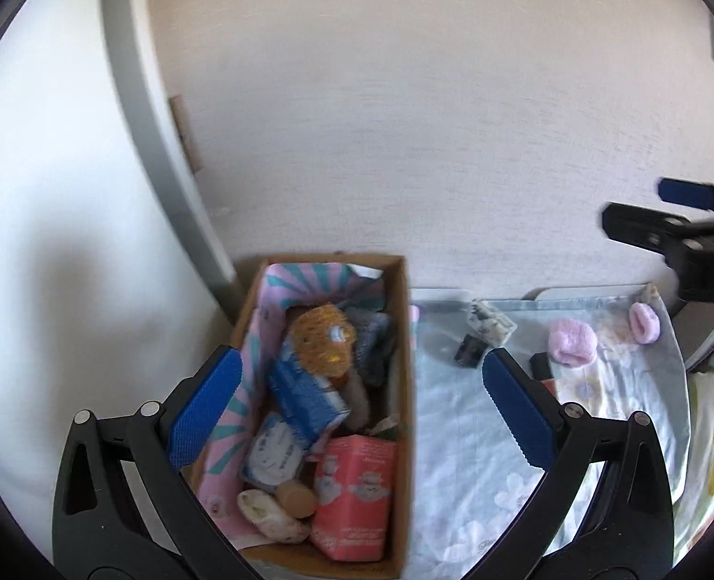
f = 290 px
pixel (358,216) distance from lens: 0.30 m
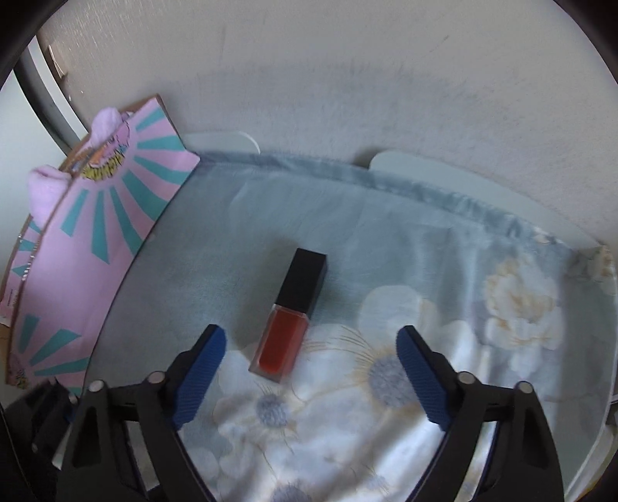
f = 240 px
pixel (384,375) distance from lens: 0.13 m
